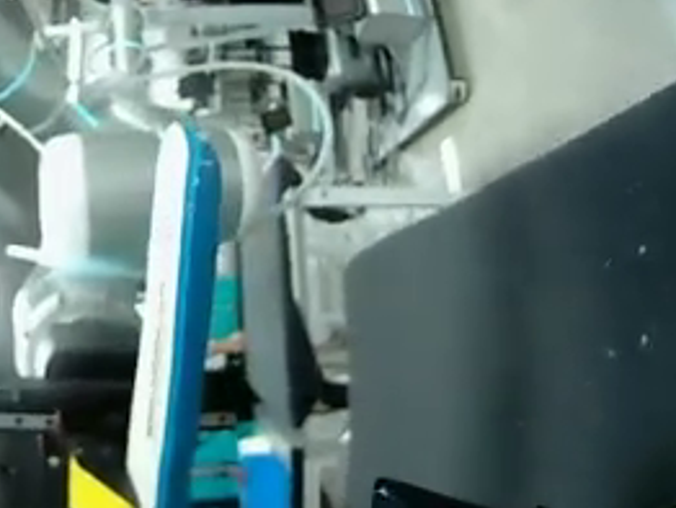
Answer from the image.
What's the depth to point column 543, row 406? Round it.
Roughly 32 cm.
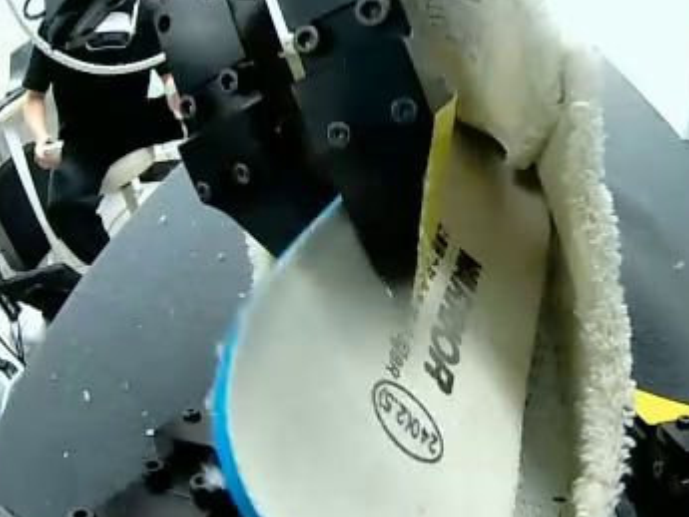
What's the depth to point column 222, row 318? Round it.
Roughly 17 cm.
